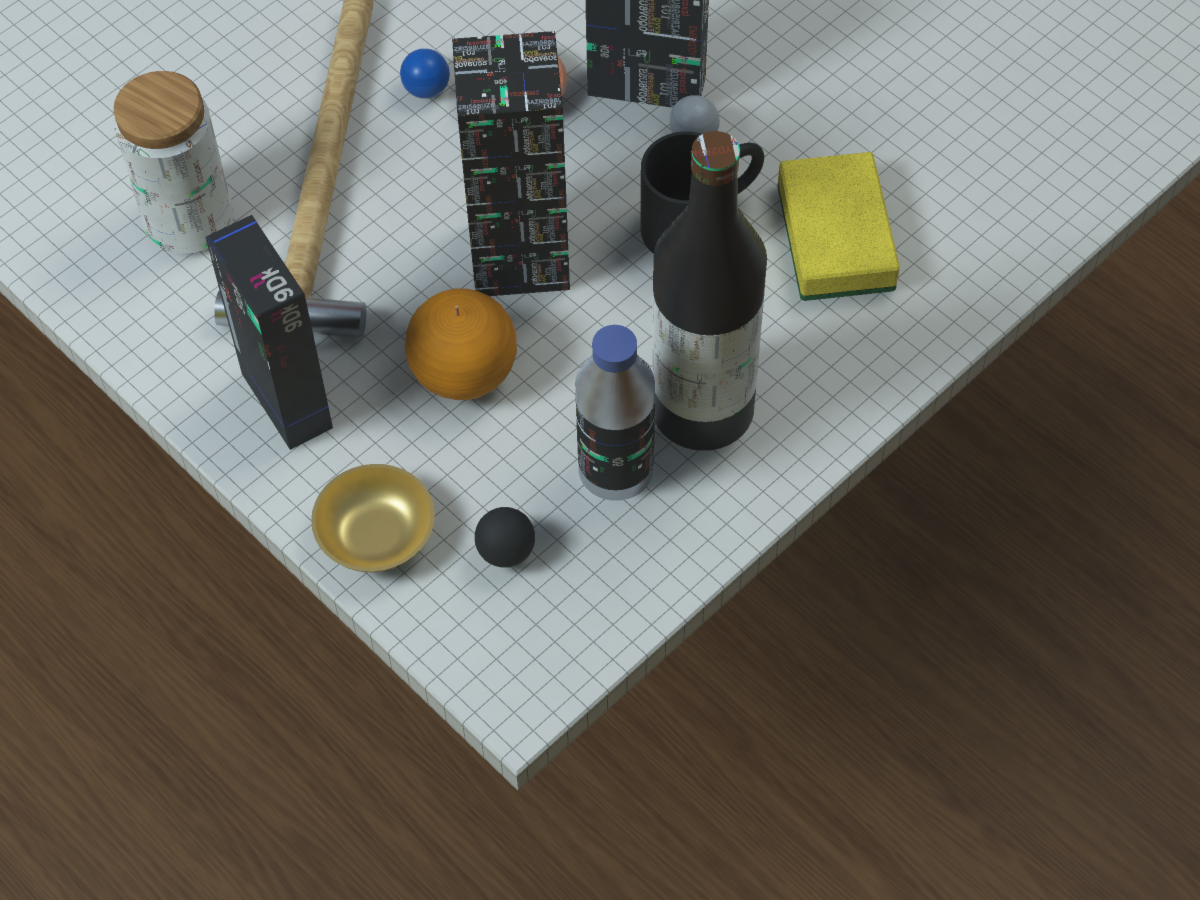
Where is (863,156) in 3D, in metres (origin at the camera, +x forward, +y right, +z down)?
(1.769, 0.204, -0.227)

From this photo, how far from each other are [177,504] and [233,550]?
87 mm

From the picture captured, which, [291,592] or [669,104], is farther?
[291,592]

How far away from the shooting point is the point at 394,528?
1.633 metres

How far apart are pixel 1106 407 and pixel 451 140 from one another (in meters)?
1.009

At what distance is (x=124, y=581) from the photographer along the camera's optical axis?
244.0cm

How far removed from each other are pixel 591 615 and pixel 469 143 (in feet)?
1.111

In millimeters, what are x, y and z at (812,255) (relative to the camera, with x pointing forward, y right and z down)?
(1721, 160, -146)

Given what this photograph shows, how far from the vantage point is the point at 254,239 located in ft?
5.108

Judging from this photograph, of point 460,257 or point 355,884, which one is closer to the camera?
point 460,257

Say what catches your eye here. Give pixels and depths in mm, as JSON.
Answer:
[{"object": "box", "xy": [270, 330], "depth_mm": 1545}, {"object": "sponge", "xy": [837, 226], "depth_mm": 1734}]

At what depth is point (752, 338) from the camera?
1570mm

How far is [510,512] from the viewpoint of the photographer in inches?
62.89

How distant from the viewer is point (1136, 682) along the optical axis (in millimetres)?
2365

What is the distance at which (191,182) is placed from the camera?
1691 mm

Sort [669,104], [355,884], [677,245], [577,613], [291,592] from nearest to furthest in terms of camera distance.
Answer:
[677,245], [577,613], [669,104], [355,884], [291,592]

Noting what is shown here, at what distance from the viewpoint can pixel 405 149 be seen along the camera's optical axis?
1.816 m

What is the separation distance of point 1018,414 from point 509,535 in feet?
3.570
